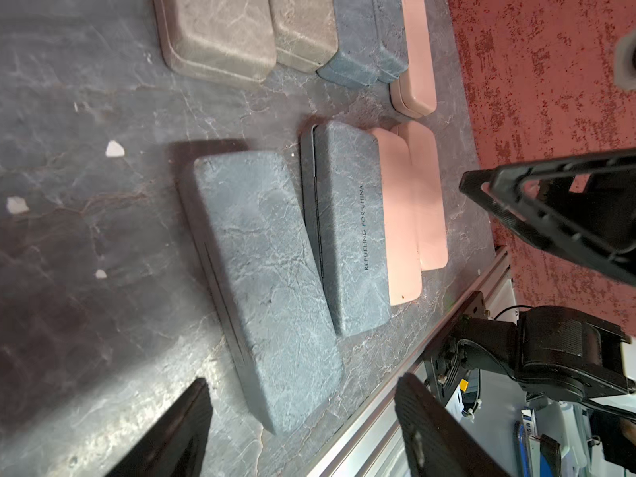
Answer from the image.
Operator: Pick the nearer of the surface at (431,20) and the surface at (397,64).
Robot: the surface at (397,64)
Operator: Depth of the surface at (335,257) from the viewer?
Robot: 20.7cm
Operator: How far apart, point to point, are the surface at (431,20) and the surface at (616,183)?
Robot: 42.8cm
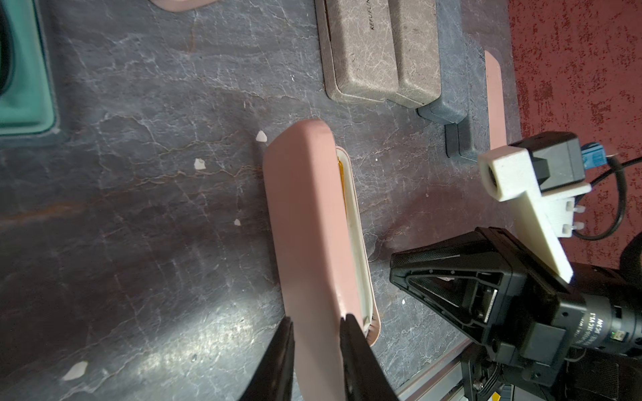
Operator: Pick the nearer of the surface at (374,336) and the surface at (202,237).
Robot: the surface at (202,237)
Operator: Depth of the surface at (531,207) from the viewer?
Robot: 14.7cm
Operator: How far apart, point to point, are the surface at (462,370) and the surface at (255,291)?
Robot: 30.8cm
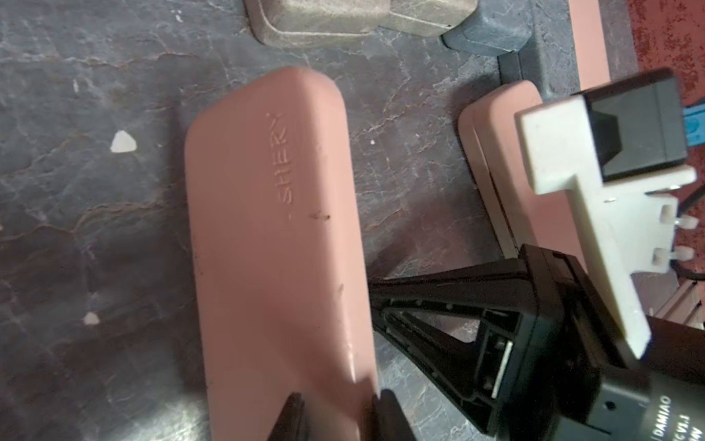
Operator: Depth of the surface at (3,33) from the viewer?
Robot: 11.5cm
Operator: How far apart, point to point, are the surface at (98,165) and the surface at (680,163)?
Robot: 20.6cm
